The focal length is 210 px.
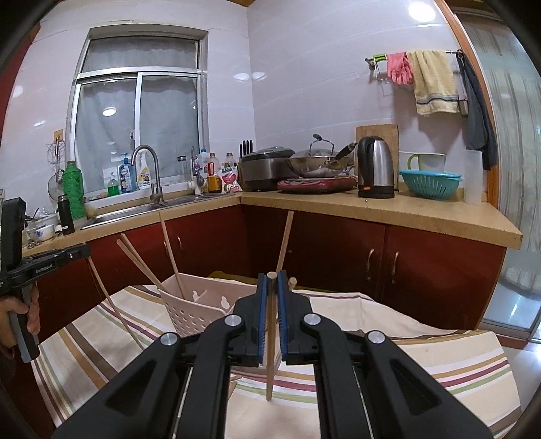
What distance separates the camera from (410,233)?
0.458 meters

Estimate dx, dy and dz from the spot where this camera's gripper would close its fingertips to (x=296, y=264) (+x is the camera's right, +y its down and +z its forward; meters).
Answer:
(0.099, 0.112, 0.700)

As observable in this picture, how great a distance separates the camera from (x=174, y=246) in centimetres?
82.9

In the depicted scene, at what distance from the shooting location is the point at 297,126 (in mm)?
1326

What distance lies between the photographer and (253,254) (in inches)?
42.13

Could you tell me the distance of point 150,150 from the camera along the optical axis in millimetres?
1017

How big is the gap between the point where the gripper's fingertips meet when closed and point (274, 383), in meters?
0.237

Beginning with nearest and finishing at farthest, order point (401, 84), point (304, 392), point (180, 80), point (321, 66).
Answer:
point (304, 392)
point (401, 84)
point (321, 66)
point (180, 80)

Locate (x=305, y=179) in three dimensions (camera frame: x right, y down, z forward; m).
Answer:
(0.156, -0.225, 0.921)

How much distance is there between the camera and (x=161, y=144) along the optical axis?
1318 millimetres

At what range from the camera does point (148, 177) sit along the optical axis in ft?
3.974

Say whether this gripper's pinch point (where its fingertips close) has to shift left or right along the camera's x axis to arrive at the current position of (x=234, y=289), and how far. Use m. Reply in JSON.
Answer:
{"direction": "left", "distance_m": 0.055}

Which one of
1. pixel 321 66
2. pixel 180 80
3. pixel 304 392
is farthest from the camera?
pixel 180 80

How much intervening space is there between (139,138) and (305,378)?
1600mm

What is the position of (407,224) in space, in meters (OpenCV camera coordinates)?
(0.351, -0.010, 0.453)

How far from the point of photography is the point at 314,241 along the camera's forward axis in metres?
0.727

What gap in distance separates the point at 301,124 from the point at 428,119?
850 millimetres

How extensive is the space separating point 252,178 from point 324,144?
0.450 m

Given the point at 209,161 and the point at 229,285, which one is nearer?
the point at 229,285

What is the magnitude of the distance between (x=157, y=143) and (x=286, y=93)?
103.9cm

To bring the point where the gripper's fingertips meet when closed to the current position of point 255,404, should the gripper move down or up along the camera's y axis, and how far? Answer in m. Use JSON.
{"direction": "down", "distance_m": 0.216}

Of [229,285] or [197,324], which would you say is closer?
[197,324]

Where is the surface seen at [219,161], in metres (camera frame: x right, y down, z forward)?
(-0.347, -0.452, 1.324)

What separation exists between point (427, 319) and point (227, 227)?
0.923 metres

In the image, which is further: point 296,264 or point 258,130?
point 258,130

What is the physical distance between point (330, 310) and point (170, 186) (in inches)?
50.34

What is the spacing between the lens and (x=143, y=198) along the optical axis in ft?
3.856
